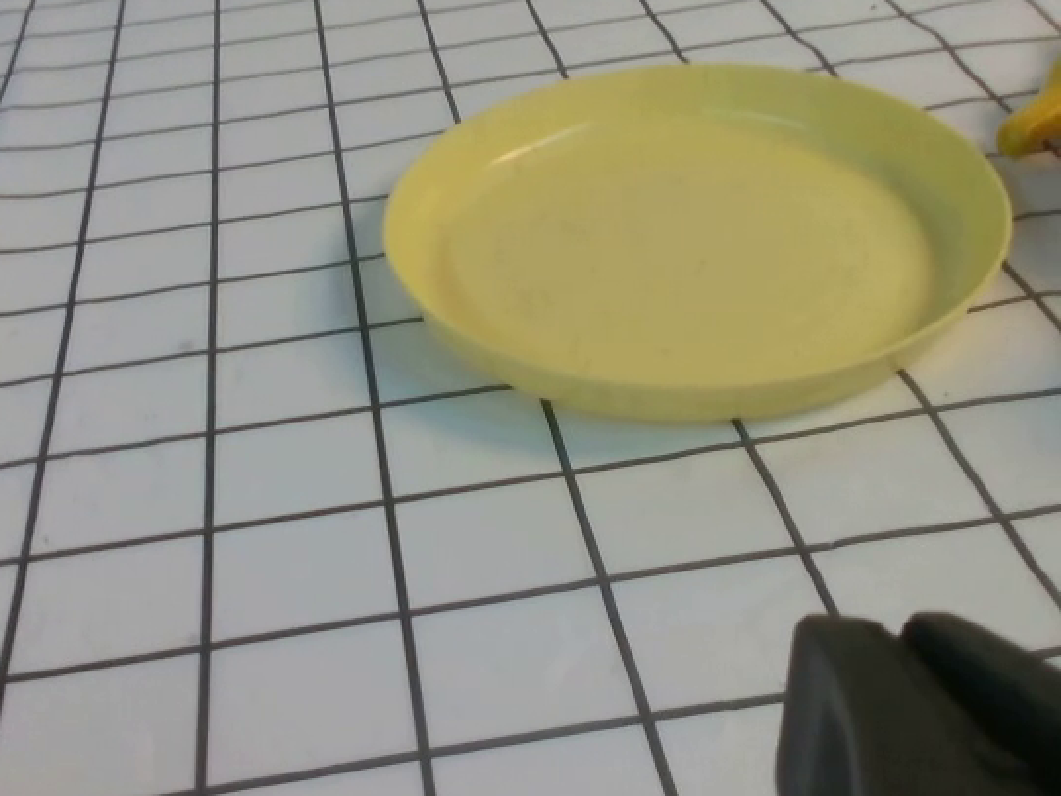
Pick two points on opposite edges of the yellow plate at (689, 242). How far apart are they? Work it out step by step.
Physical span: about 18.1 cm
Edge pixels: (391, 258), (1008, 226)
Span in pixels = sqrt((1008 - 391)^2 + (258 - 226)^2) = 618 px
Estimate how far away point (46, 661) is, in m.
0.289
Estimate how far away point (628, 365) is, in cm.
34.2
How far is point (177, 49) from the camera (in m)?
0.562
